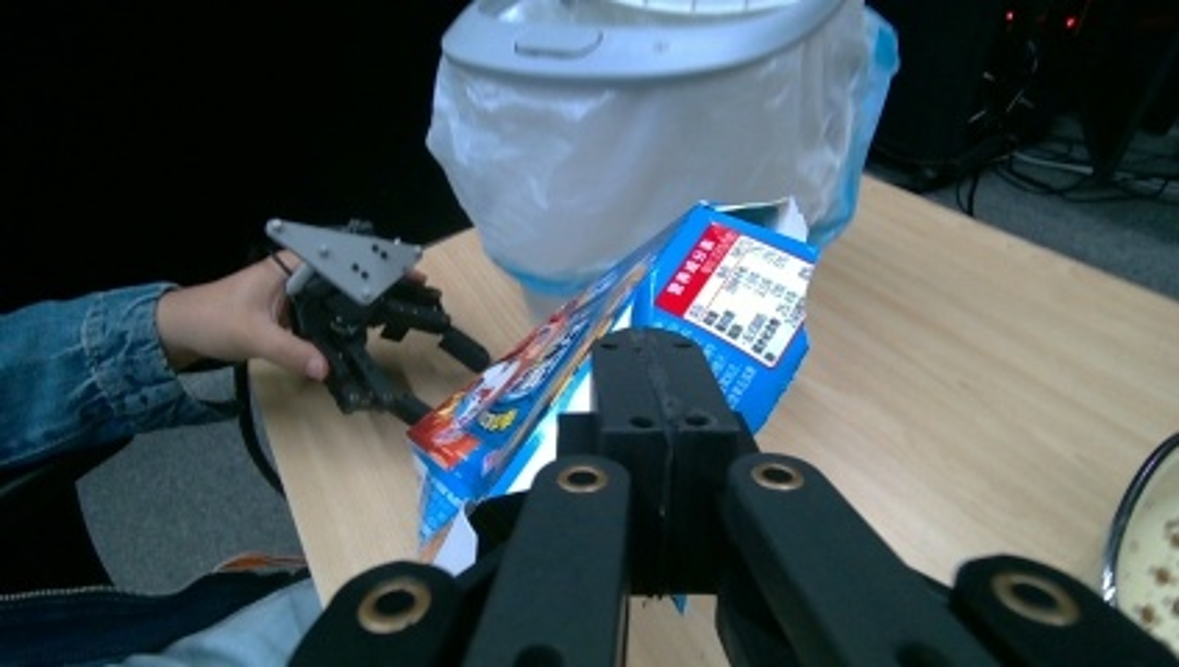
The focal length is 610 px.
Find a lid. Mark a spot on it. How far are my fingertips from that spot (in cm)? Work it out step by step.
Where the fingertips would meet: pixel (636, 368), depth ~ 11.2 cm
Lid: pixel (574, 40), depth ~ 25.6 cm
Ahead = object depth - fingertip depth = 25.6 - 11.2 = 14.4 cm
Right of the fingertips ~ -1.5 cm
Down from the fingertips ~ -13.1 cm
Straight-line distance = sqrt(ahead**2 + right**2 + down**2) = sqrt(14.4**2 + (-1.5)**2 + (-13.1)**2) = 19.5 cm
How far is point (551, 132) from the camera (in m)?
0.263
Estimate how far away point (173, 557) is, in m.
1.184
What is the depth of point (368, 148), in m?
1.518
